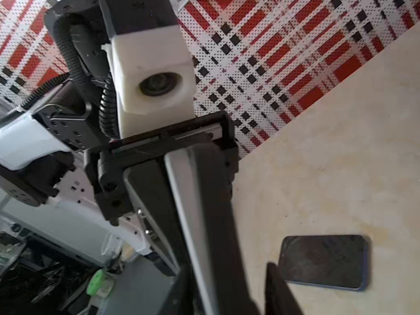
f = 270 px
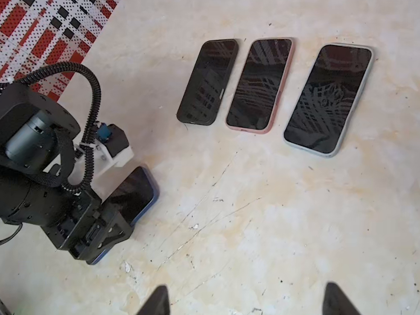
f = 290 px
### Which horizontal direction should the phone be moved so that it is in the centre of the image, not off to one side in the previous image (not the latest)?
Left

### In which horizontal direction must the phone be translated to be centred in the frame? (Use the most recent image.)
Left

